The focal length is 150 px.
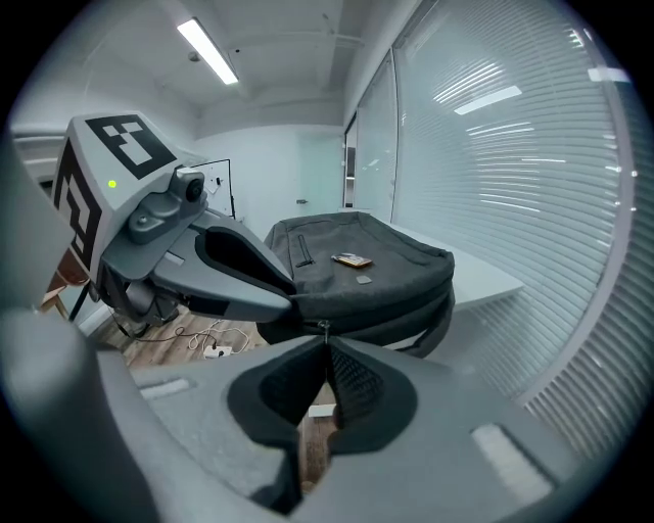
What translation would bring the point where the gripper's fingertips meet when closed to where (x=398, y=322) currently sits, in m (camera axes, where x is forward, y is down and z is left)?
(0.028, 0.006, -0.073)

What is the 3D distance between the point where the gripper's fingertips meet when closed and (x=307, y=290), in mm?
92

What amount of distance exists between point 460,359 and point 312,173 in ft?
10.663

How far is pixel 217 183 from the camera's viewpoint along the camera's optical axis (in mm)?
2038

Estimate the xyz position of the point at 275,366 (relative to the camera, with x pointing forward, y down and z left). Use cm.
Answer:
(6.1, 4.8, 2.5)

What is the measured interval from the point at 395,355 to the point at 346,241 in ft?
1.008

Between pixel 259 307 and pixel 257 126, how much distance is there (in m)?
3.741

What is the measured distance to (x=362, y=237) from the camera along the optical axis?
1.268ft

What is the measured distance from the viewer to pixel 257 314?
10.6 cm

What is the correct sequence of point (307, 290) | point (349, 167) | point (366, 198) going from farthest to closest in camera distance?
point (349, 167) > point (366, 198) > point (307, 290)

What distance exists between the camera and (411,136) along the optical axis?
0.725m

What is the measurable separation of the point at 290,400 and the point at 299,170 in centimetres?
329.0

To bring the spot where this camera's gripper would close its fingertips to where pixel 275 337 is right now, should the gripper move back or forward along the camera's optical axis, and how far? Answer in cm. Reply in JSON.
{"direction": "forward", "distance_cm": 3.5}

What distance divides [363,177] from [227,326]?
83.93 inches

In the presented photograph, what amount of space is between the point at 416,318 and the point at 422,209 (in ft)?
2.650

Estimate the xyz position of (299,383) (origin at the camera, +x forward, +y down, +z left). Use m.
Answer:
(0.072, 0.068, 0.016)

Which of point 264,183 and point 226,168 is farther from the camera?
point 264,183

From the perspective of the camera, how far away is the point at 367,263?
10.21 inches

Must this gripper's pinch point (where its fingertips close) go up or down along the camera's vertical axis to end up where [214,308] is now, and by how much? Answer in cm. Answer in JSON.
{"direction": "up", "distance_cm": 2.1}

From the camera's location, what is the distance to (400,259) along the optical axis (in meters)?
0.264

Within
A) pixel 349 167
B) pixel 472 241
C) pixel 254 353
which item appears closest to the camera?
pixel 254 353

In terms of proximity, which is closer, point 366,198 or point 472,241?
point 472,241

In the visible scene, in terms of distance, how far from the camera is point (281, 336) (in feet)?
0.453

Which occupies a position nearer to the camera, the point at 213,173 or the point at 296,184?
the point at 213,173

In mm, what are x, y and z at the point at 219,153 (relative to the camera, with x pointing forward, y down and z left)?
(2391, -2203, 2254)

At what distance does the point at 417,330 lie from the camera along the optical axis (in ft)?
0.457

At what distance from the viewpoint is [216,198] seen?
2125 mm
